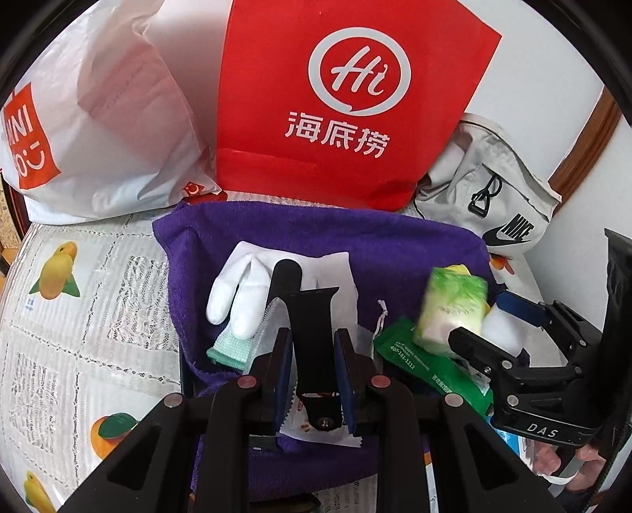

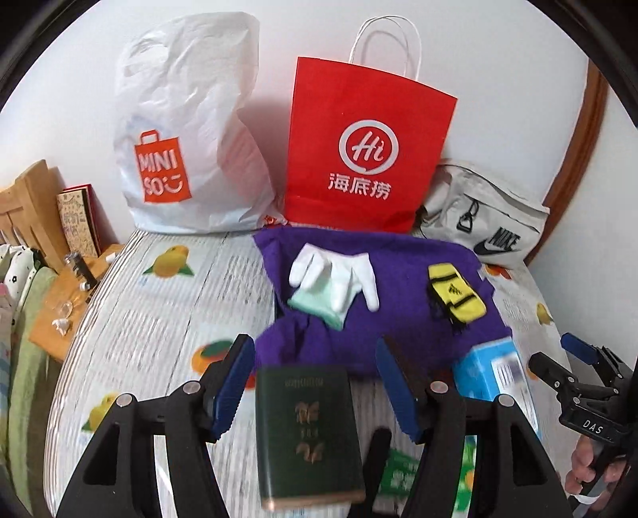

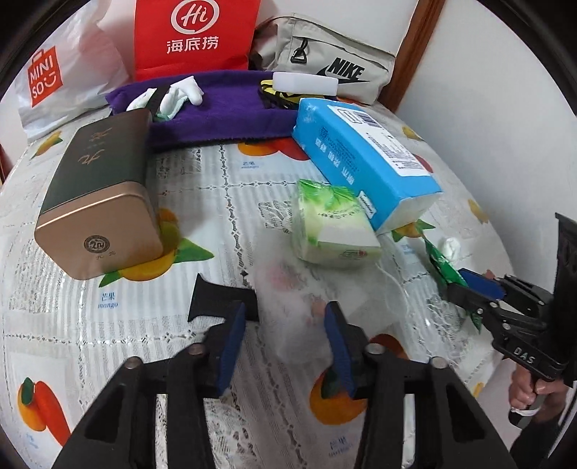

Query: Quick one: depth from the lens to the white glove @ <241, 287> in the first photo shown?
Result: around 158 millimeters
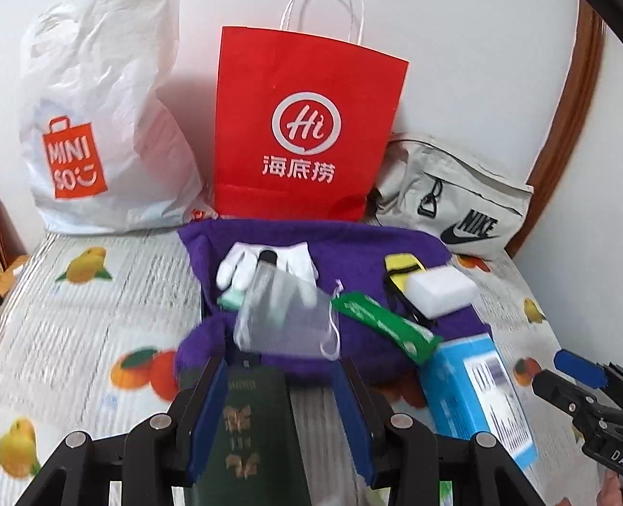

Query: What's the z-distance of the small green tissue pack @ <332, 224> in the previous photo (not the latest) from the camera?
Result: around 144 millimeters
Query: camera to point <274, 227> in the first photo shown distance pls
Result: around 196 millimeters
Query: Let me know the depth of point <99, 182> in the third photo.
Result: around 82 millimeters
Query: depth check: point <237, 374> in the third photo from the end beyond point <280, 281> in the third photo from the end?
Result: nope
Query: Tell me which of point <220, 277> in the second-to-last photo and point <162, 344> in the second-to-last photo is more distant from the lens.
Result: point <220, 277> in the second-to-last photo
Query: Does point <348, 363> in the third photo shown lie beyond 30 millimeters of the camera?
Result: yep
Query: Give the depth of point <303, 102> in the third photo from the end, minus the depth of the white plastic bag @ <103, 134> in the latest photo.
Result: 35 millimeters
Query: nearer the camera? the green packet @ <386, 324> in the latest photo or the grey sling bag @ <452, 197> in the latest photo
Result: the green packet
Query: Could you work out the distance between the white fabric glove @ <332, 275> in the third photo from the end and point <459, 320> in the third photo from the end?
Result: around 185 millimeters
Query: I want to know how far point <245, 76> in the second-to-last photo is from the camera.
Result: around 303 millimeters
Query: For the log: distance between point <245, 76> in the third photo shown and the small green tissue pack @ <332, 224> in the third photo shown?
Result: around 350 millimeters
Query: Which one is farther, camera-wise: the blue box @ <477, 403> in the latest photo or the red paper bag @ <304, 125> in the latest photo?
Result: the red paper bag
